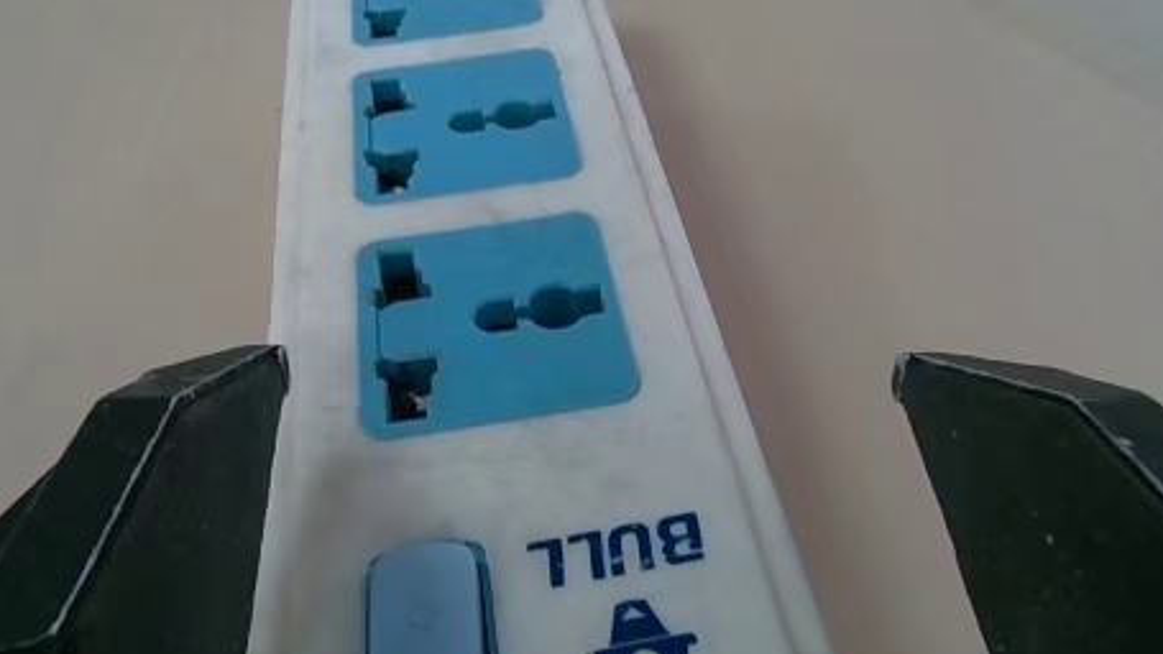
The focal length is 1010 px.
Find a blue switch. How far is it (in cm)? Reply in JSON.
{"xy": [428, 634], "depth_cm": 9.5}
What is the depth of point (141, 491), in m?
0.067
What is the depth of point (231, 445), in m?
0.084
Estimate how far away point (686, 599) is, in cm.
9.8
